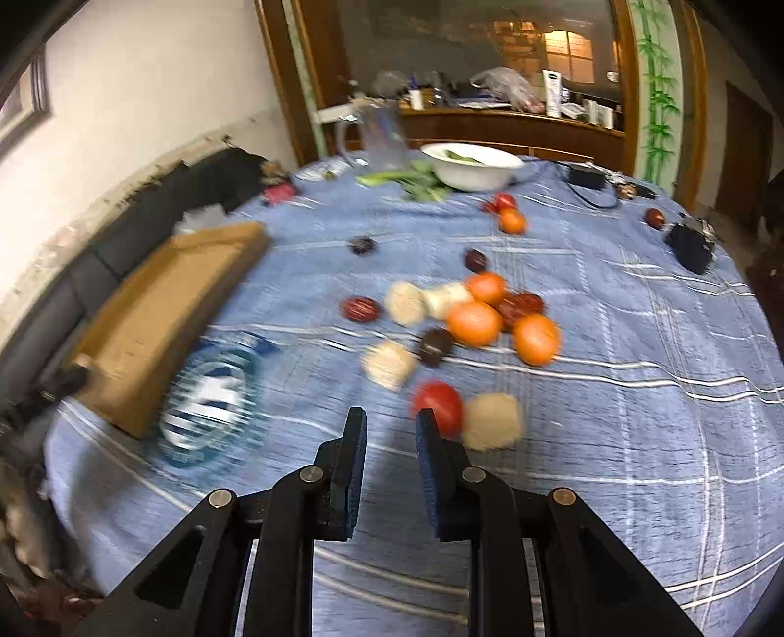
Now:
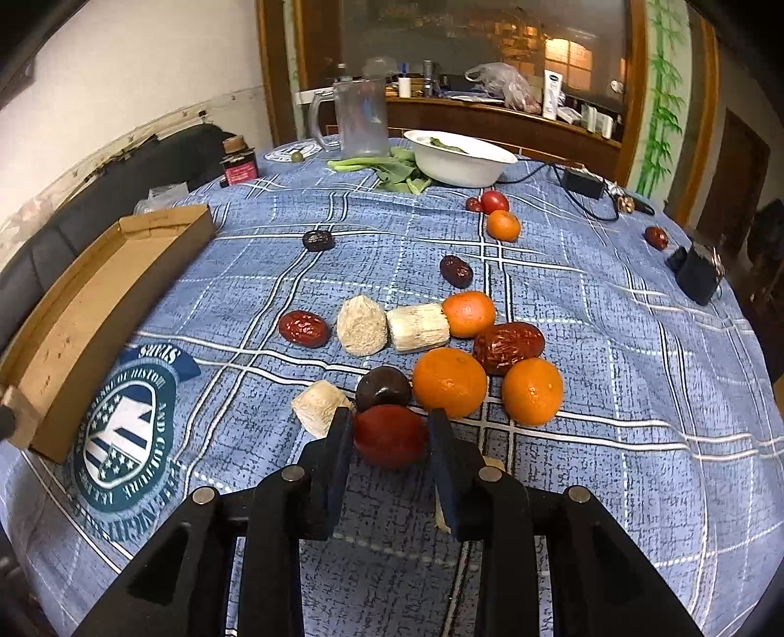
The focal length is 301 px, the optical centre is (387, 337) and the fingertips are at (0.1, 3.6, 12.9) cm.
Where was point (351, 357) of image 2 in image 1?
[402, 327]
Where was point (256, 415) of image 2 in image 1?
[329, 373]
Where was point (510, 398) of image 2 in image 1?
[520, 345]
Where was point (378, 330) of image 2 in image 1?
[422, 306]
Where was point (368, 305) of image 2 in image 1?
[412, 289]
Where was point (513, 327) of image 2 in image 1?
[521, 297]
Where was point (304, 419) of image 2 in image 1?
[372, 370]
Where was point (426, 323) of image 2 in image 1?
[457, 299]
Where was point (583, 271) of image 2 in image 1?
[582, 253]
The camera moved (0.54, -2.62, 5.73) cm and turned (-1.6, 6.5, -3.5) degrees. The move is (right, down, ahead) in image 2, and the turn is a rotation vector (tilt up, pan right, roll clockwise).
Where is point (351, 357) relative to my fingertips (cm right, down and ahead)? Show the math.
Match in image 1: (402, 327)
Lens distortion: small
With the camera's turn undone = (402, 327) rotated by (1.6, -6.5, 3.5) degrees = (369, 318)
Parallax in y = 318 − 357 = -39 px
Pixels from centre = 318 − 337 = -19 px
Depth = (focal length × move down − pixels from centre × move ahead) ÷ parallax = (301 × (-2.62) − (-19) × 5.73) ÷ (-39) = (-788.62 − (-108.87)) ÷ (-39) = -679.75 ÷ (-39) = 17.4 cm
Right of the camera = (x − centre x) × depth ÷ focal length = (351 − 387) × 17.4 ÷ 301 = -2.1 cm
Down from the camera = (y − centre y) × depth ÷ focal length = (357 − 337) × 17.4 ÷ 301 = 1.2 cm
Offset = (right, down, depth) − fingertips = (-2.1, 1.2, 17.4) − (0.1, 3.6, 12.9) = (-2.2, -2.4, 4.5) cm
Between the fingers? no
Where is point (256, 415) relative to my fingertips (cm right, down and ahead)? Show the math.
Match in image 1: (329, 373)
Lens distortion: too large to triangulate
Estimated depth ≈ 14.9 cm
Right of the camera ≈ -7.1 cm
Down from the camera ≈ 4.2 cm
Offset = (right, down, depth) − fingertips = (-7.1, 4.2, 14.9) − (0.1, 3.6, 12.9) = (-7.2, 0.6, 2.0) cm
Between the fingers? no
